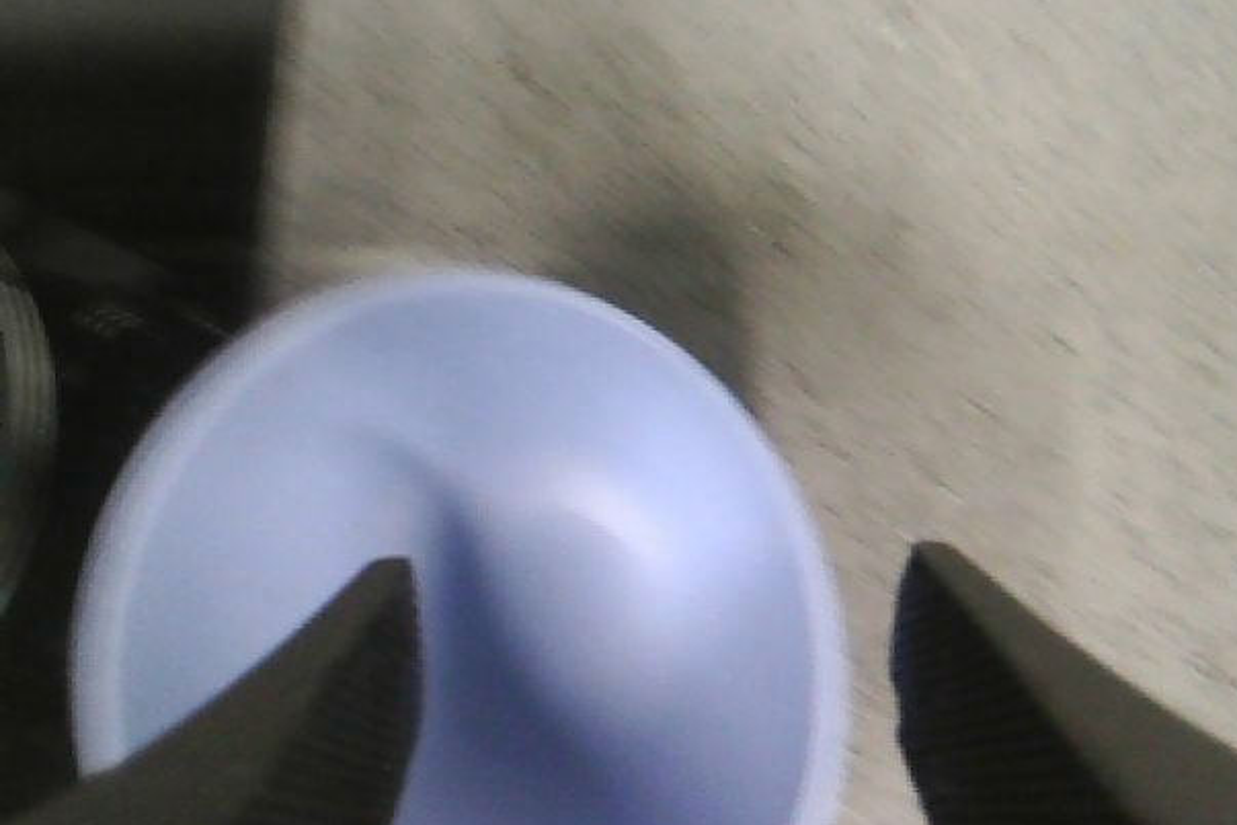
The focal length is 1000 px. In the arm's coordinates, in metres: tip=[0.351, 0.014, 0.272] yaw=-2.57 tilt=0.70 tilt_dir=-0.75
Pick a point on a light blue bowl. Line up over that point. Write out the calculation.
Light blue bowl: at (636, 680)
Going straight down, the gripper lands at: (766, 647)
Gap right in the image ~ -0.037 m
Gap up in the image ~ -0.005 m
Image right, in the arm's axes = (cos(yaw), sin(yaw)) = (cos(-2.57), sin(-2.57)) = (-0.841, -0.541)
Image up, in the arm's axes = (-sin(yaw), cos(yaw)) = (0.541, -0.841)
Move = gap right * image right + gap up * image up = -0.037 * (-0.841, -0.541) + (-0.005) * (0.541, -0.841) = (0.028, 0.024) m
Target = tip + move = (0.351, 0.014) + (0.028, 0.024) = (0.379, 0.038) m
Distance to move = sqrt(0.028**2 + 0.024**2) = 0.037 m
Lined up to begin with (within 0.02 m)? 0.037 >= 0.02, so no
